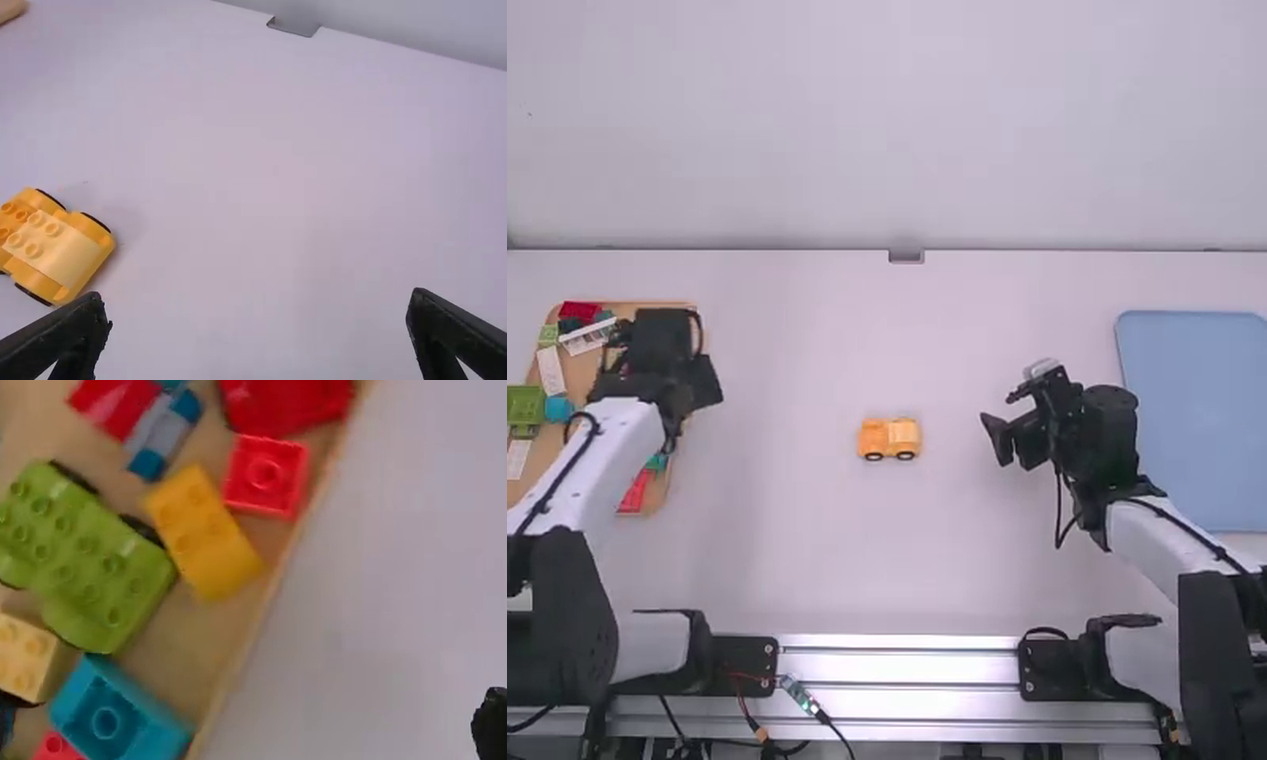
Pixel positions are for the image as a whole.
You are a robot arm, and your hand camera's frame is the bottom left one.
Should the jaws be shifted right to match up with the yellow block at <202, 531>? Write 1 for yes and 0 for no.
0
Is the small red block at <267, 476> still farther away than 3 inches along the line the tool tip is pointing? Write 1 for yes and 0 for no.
1
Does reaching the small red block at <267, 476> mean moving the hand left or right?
Right
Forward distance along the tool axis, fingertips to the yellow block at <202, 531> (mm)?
Approx. 123 millimeters
